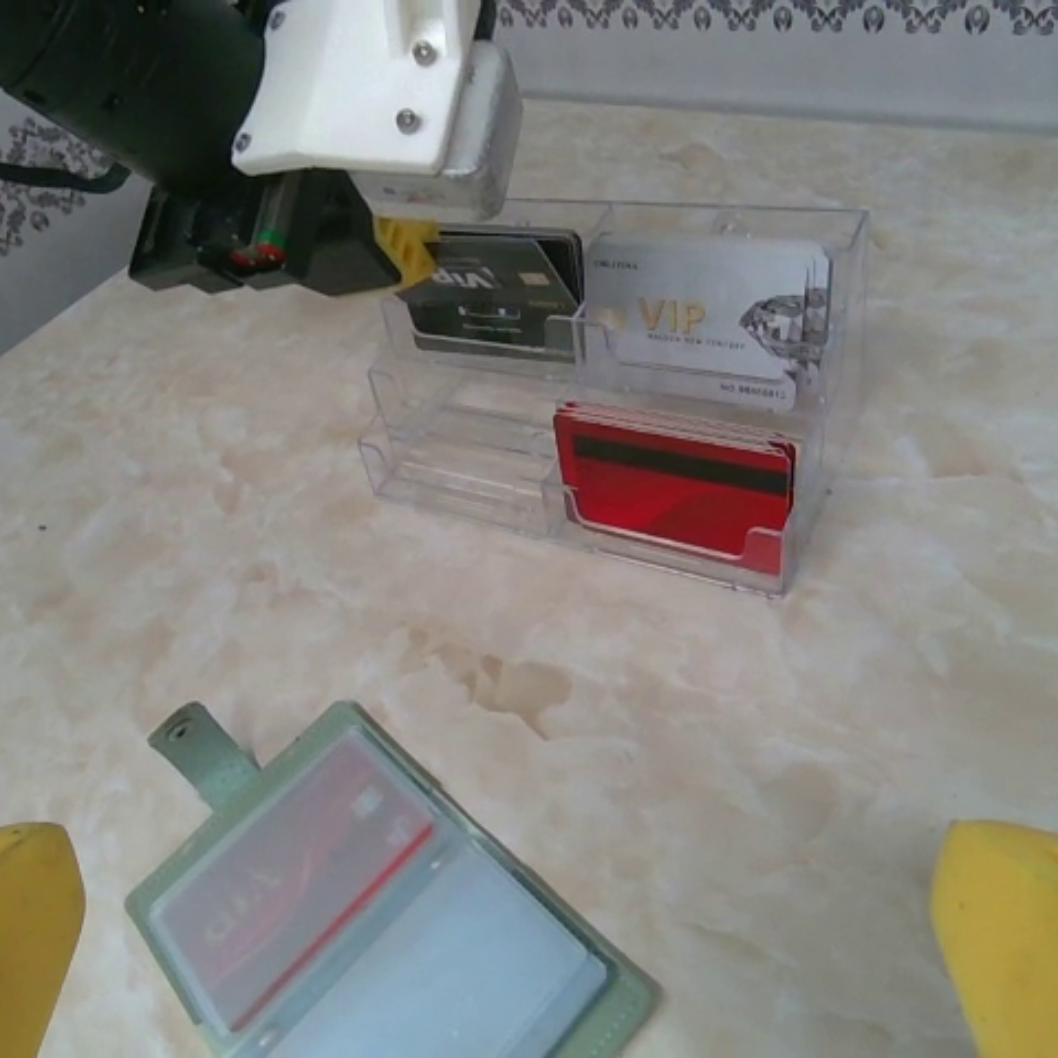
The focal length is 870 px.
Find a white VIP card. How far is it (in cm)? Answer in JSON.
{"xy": [715, 318], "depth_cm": 31.8}
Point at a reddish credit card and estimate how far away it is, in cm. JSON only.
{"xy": [702, 494], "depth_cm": 32.0}
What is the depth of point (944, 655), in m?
0.290
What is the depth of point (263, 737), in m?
0.342
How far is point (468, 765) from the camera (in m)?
0.310
